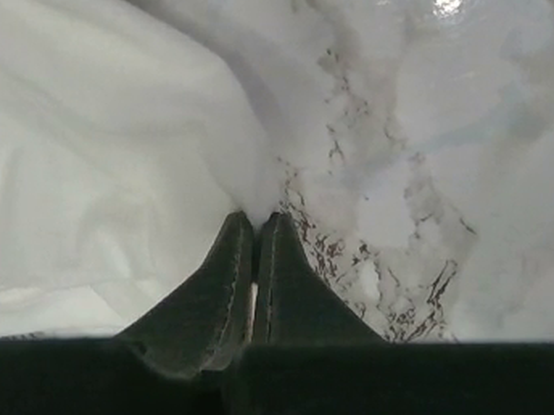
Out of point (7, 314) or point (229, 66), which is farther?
point (7, 314)

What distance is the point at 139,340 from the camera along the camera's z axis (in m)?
0.080

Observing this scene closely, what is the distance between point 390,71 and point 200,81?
49mm

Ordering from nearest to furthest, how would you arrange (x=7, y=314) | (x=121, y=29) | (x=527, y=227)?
(x=121, y=29)
(x=527, y=227)
(x=7, y=314)

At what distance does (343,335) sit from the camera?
82 millimetres

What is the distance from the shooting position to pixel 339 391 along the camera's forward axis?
34 mm

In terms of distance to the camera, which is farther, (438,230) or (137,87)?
(438,230)

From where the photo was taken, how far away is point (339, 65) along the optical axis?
161 millimetres

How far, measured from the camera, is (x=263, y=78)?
16.4cm

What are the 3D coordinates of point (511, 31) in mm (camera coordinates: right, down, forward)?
(58, -44, 153)

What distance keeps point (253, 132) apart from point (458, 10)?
0.061 m

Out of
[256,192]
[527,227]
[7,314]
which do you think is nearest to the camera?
[256,192]

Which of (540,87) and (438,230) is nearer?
(540,87)

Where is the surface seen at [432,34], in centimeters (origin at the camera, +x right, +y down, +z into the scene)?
(3.9, -4.3, 15.4)

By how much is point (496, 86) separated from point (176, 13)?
8.5cm

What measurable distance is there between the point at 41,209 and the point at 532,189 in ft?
0.474

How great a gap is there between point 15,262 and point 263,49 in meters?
0.103

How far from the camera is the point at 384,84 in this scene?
16.4 cm

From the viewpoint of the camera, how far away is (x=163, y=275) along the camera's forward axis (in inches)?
7.83

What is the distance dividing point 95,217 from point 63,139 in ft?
0.088

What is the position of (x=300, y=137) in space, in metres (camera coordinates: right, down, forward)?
(0.007, -0.020, 0.176)

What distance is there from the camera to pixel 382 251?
0.204 meters

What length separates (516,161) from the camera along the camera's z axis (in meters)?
0.178
